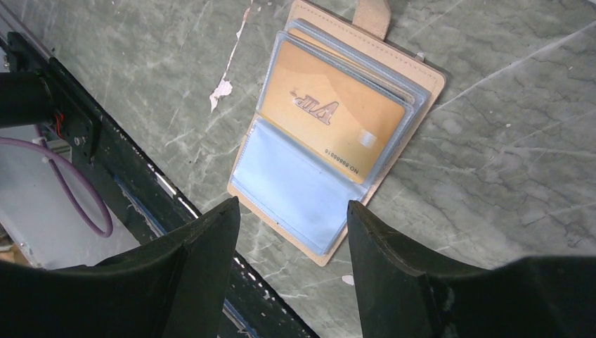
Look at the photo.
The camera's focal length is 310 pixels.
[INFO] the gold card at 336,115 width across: 5.3 centimetres
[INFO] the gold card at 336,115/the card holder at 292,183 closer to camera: the gold card
